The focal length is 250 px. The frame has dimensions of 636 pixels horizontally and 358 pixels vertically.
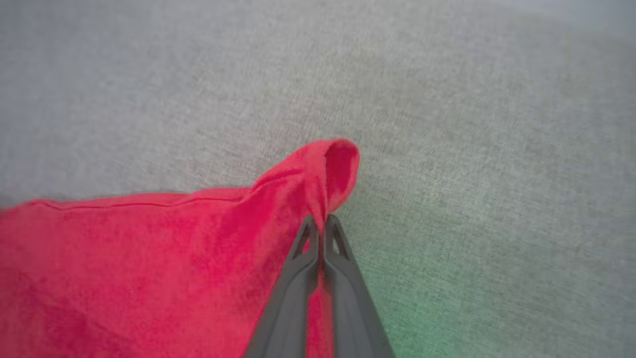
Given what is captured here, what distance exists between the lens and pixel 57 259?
12.3 cm

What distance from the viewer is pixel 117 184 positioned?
0.458ft

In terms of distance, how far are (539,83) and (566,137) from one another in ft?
0.118

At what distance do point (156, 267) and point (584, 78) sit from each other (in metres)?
0.269

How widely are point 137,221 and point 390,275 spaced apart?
13.1 cm

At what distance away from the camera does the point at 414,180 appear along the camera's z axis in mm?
130

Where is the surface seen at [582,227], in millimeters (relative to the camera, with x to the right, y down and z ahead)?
(139, 26, 122)

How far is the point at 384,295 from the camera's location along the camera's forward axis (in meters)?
0.119

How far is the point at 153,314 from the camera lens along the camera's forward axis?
0.379 feet

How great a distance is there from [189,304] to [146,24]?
19.0 cm

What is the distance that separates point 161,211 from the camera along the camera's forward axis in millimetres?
124

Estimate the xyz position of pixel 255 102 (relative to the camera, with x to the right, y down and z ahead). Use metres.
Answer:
(-0.036, -0.045, 0.146)

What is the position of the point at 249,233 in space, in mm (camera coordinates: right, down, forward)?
(-33, 27, 119)

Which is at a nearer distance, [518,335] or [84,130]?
[518,335]

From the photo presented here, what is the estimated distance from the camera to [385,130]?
138 mm

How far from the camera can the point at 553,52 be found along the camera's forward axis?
14.8 cm

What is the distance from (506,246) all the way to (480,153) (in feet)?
0.163

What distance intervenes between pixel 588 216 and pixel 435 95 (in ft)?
0.339

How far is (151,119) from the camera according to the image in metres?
0.148

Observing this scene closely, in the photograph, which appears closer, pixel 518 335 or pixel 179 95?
pixel 518 335
